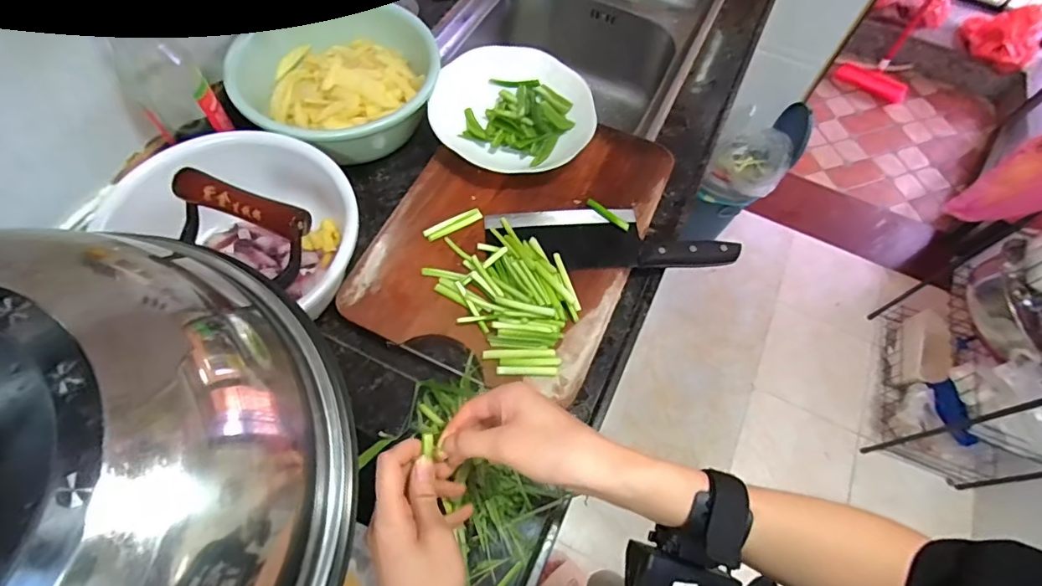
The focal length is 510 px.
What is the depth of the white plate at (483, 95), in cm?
66.5
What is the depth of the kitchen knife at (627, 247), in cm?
60.3
